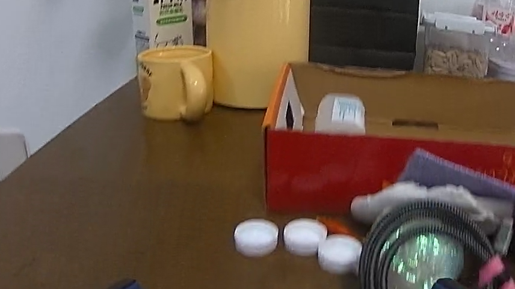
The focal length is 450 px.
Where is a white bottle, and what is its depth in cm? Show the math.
Position in the image: (342, 113)
Edge pixels: (317, 112), (365, 115)
Size in pixels = √((365 − 317)² + (115 − 112)²) = 48 px
Physical size ≈ 4.1 cm
Depth = focal length × physical size / size in pixels = 450 × 4.1 / 48 = 38.4 cm
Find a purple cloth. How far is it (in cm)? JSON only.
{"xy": [501, 190], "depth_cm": 25.5}
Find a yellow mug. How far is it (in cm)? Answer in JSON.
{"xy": [173, 83], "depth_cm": 51.8}
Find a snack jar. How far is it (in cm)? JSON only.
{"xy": [456, 47], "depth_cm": 64.4}
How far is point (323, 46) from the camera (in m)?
0.686
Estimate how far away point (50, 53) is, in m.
0.831
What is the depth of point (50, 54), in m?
0.832
